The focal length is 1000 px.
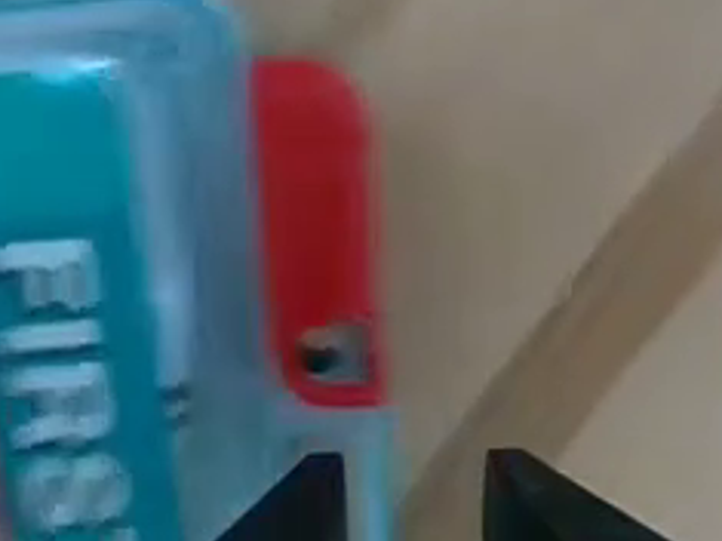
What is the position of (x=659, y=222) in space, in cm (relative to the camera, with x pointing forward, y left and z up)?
(14.9, -4.4, 0.7)

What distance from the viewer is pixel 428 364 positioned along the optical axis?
0.509 feet

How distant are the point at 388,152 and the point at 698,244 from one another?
0.048 m

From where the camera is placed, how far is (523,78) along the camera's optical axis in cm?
14.7

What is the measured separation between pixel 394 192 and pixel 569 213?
2.6 centimetres

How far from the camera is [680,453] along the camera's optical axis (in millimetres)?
155

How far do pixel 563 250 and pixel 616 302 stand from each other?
11mm

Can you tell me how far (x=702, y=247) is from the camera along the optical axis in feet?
0.490

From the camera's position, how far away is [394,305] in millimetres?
154

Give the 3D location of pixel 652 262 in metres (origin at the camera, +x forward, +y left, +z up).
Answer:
(0.150, -0.044, 0.001)

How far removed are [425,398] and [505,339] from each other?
15 mm

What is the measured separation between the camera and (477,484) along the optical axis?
0.158m

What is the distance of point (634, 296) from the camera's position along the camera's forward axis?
0.151 meters

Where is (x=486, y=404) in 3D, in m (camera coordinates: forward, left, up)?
(0.156, -0.020, -0.021)

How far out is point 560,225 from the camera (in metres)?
0.150

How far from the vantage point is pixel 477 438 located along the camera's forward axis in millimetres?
157

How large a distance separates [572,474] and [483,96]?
61 millimetres

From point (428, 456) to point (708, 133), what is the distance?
2.52 inches
